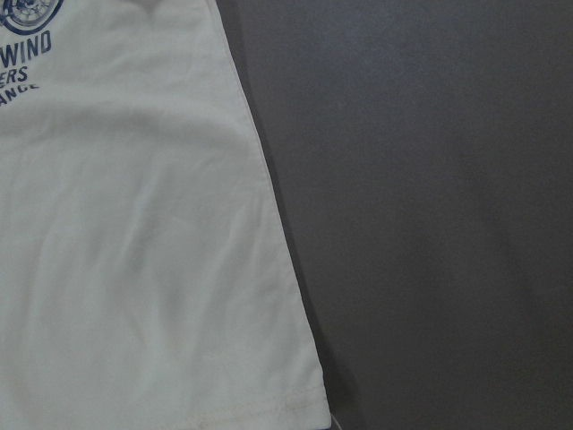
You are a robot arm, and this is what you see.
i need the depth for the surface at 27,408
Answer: Estimated at 22.8 cm.
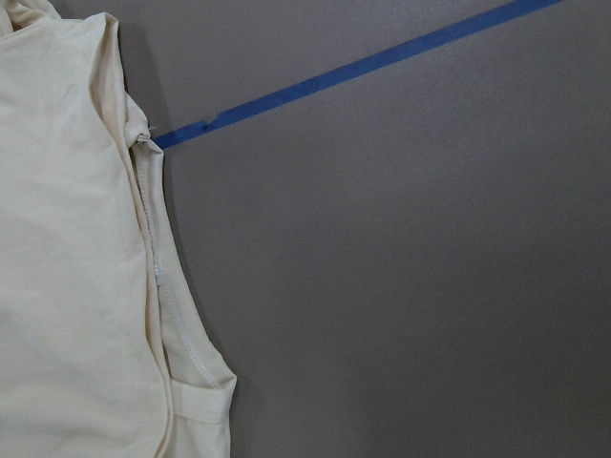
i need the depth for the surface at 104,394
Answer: Estimated at 27.0 cm.
